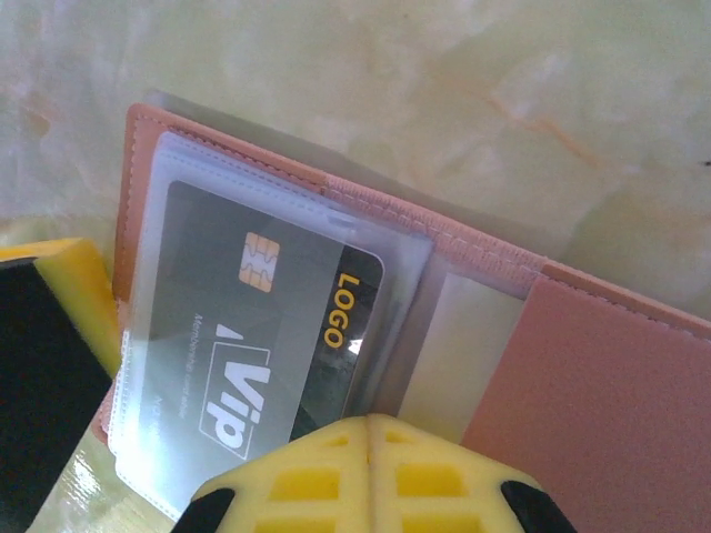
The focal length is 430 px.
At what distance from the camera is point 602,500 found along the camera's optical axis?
78 millimetres

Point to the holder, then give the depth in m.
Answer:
[578, 366], 0.075 m

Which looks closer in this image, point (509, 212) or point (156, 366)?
point (509, 212)

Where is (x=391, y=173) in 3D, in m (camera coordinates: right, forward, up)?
(0.007, 0.086, 0.019)

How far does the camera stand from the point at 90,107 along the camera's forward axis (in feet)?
0.394

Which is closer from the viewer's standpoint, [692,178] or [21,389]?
[692,178]

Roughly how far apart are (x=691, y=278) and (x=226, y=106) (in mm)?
98

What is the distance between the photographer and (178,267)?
0.105 m

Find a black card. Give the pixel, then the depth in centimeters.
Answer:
(267, 334), 9.7 centimeters

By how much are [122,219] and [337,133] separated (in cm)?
7.0

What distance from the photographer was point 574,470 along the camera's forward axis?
0.259 ft

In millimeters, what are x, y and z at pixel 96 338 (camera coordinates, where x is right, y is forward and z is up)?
(-64, 104, -17)

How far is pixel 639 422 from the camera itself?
2.88 inches

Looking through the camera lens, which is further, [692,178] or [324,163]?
[324,163]

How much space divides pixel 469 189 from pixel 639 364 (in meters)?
0.041

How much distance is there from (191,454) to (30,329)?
0.050m

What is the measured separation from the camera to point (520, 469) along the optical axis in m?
0.083

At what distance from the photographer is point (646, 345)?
0.071m

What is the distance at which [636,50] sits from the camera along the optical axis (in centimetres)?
6.7
